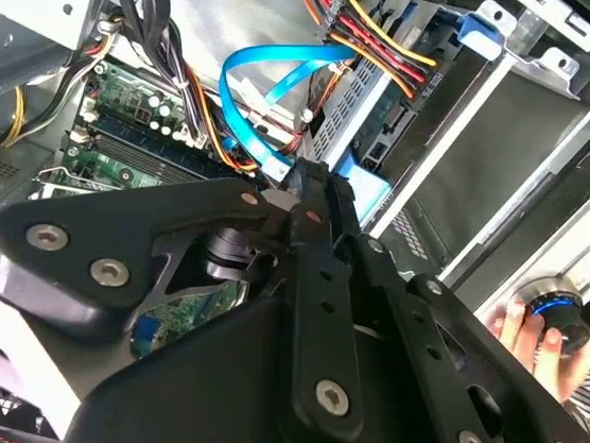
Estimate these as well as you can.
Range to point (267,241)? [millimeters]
112
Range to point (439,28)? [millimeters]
173
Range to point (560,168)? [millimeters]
183
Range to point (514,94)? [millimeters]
248
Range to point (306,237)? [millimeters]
107
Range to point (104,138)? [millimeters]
309
